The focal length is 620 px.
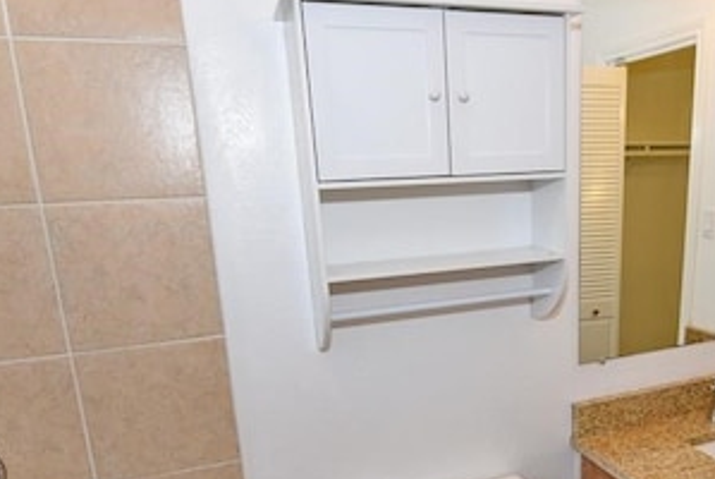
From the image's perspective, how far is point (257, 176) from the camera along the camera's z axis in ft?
4.56

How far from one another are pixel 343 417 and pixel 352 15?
868 millimetres

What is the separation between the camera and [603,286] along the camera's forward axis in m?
1.62

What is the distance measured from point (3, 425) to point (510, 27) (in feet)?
4.24

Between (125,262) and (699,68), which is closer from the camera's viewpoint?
(125,262)

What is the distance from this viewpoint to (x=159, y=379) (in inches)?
53.9

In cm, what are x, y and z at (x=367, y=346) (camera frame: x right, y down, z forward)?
(3, 26, 147)

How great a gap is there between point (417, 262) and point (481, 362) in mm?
340

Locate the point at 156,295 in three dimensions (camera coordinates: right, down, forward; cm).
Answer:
(-39, 12, 135)

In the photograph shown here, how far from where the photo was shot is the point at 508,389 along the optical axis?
1563 mm

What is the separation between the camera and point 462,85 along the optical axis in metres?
1.31

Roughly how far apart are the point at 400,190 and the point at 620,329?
0.75 m

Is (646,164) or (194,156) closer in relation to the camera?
(194,156)

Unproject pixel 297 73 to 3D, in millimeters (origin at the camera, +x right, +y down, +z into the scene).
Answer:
(-100, -310, 1301)

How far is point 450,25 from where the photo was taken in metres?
1.31

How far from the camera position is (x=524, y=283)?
5.04 ft

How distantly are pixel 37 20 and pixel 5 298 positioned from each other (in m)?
0.50

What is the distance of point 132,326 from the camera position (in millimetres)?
1351

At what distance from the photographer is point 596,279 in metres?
1.62

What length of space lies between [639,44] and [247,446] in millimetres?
1402
